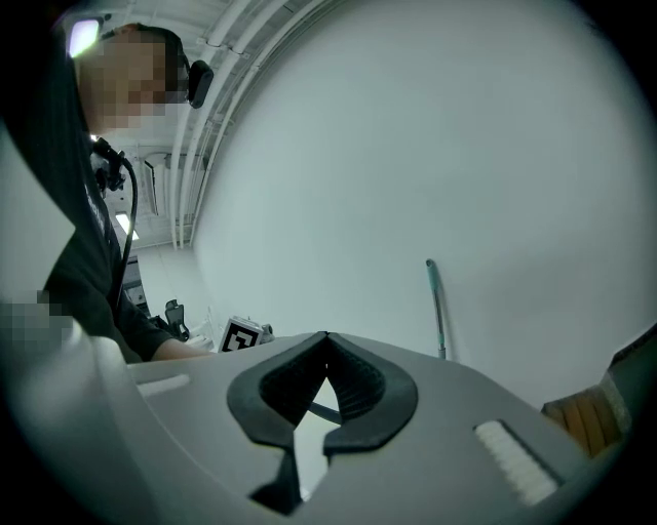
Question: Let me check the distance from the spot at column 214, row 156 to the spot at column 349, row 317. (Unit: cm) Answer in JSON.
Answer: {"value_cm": 181.7}

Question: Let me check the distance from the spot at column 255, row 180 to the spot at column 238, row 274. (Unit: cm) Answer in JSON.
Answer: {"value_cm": 88.8}

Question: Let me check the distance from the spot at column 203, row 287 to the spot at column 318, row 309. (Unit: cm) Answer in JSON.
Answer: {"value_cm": 358.0}

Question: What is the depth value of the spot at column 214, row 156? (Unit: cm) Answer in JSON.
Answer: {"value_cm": 115.2}

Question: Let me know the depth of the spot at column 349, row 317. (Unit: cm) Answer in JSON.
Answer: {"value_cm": 67.5}

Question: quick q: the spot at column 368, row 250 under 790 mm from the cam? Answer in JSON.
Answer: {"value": true}

